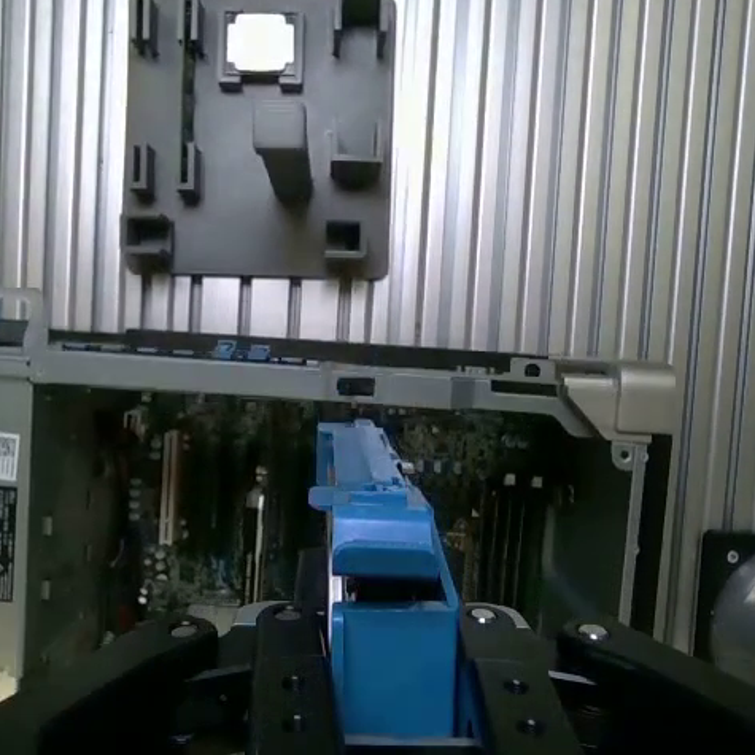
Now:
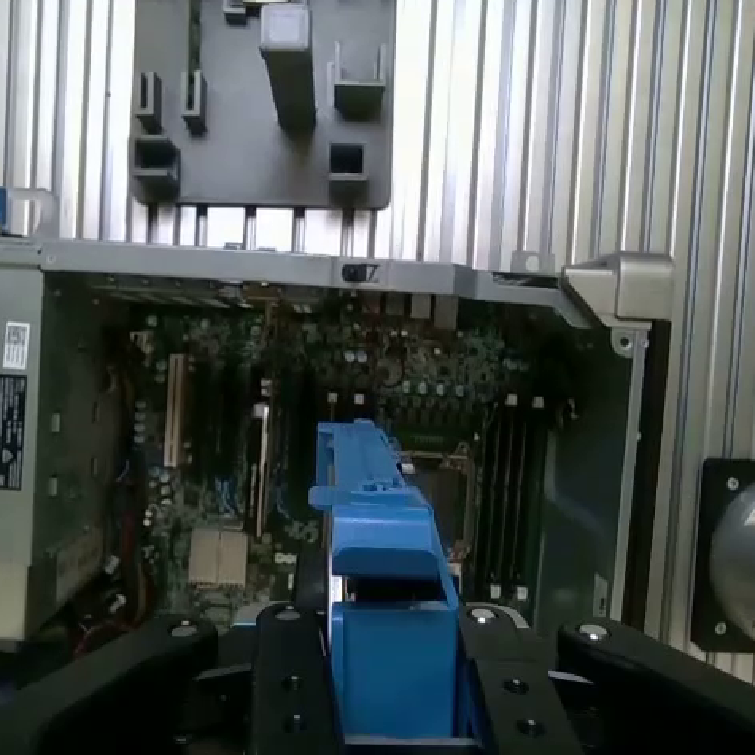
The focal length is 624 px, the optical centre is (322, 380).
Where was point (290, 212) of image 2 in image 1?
[285, 281]
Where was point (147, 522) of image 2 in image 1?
[142, 599]
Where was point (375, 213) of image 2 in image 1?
[373, 283]
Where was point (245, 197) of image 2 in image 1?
[240, 269]
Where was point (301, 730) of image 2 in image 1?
on the gripper
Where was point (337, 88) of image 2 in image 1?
[334, 162]
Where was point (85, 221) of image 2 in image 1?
[78, 290]
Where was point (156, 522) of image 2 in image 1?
[152, 597]
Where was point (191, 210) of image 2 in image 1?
[186, 280]
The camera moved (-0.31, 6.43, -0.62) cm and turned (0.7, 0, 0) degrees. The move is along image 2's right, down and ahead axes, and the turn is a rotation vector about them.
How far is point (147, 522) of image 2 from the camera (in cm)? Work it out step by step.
Match in image 1: (142, 599)
Lens distortion: small
Corrected for the turn = (142, 599) rotated by (-0.7, 0, 0) degrees = (141, 608)
Disparity in y = 608 - 522 = 86 px
Pixels from centre = 608 - 380 = 228 px
Depth = (focal length · move down - pixels from centre · move ahead) / disparity = (624 · 6.43 - 228 · (-0.62)) / 86 = (4012.32 - (-141.36)) / 86 = 4153.68 / 86 = 48.3 cm
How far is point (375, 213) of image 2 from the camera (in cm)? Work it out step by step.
Match in image 1: (373, 283)
Lens distortion: small
Corrected for the turn = (373, 283) rotated by (-0.7, 0, 0) degrees = (373, 291)
Disparity in y = 291 - 213 = 78 px
Pixels from centre = 291 - 380 = -89 px
Depth = (focal length · move down - pixels from centre · move ahead) / disparity = (624 · 6.43 - (-89) · (-0.62)) / 78 = (4012.32 - 55.18) / 78 = 3957.14 / 78 = 50.7 cm
